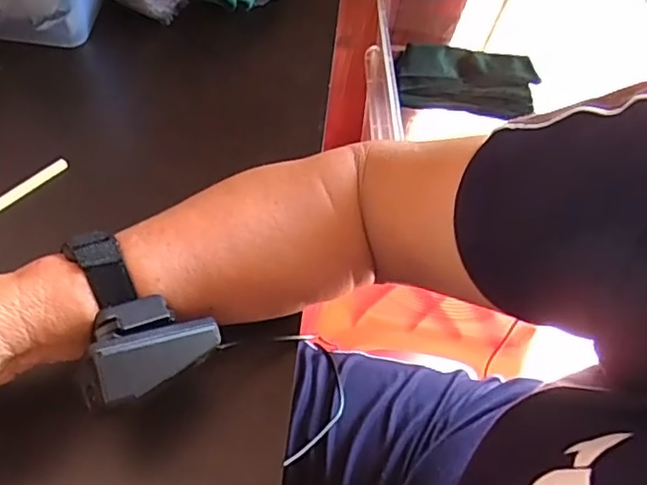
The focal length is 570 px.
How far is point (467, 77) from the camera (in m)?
0.716
